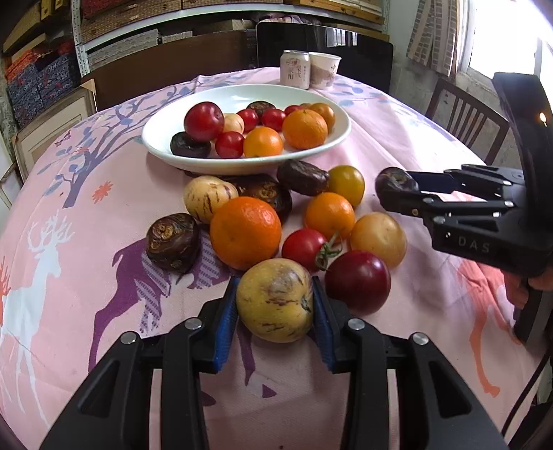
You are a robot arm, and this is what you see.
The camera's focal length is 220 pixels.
What depth would a depth sensor at the camera report for the point at [309, 54] in m?

approx. 0.362 m

What depth would a depth sensor at the camera report for the point at [347, 320] in m?

approx. 0.077 m

What depth would a depth sensor at the camera report for the point at [190, 304] in m?

approx. 0.127 m

What depth would a depth sensor at the camera report for the point at [265, 359] in m?

approx. 0.107 m

What depth would a depth sensor at the camera report for the point at [210, 67] in m?

approx. 0.874 m

What depth would a depth sensor at the camera report for the point at [318, 293] in m?

approx. 0.099 m

What's the spatial distance between the point at [190, 304] and the point at [265, 359] in m?

approx. 0.058 m

